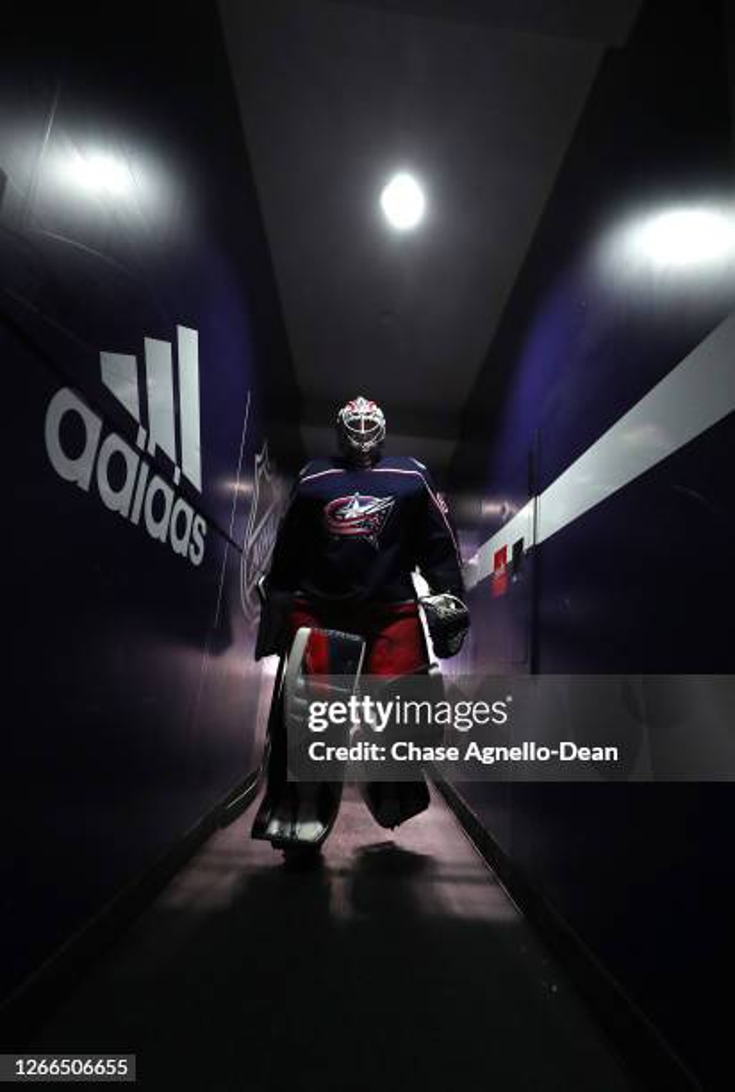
Question: How far into the scene is the columbus blue jackets logo at 357,516, counting from the camera? Roughly is fine. Answer in a sentence.
Answer: It's 9 ft away.

Question: Tell me the distance between the camera and the goalie leg pad at 289,719. Roughly is fine. Tell me briefly.
Answer: 8 ft or so.

Question: Work out how far the goalie mask at 361,430 is from the camera's viewpoint. Roughly is fine. Answer in a sentence.
Answer: I'd estimate 9 ft.

